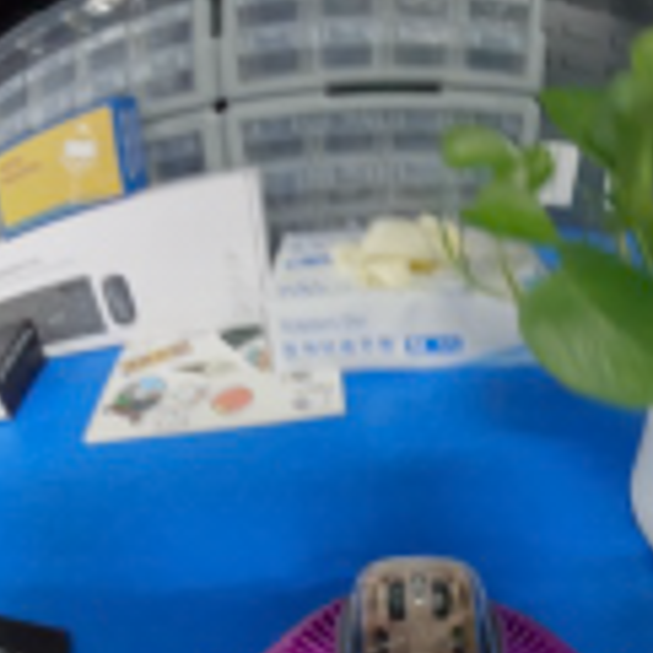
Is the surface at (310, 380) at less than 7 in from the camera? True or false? false
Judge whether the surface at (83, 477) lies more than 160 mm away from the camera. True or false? true
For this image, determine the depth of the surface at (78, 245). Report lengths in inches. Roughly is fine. 15 in
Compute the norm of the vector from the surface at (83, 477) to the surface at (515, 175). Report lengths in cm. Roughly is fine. 33 cm
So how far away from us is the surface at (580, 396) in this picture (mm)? 313 mm
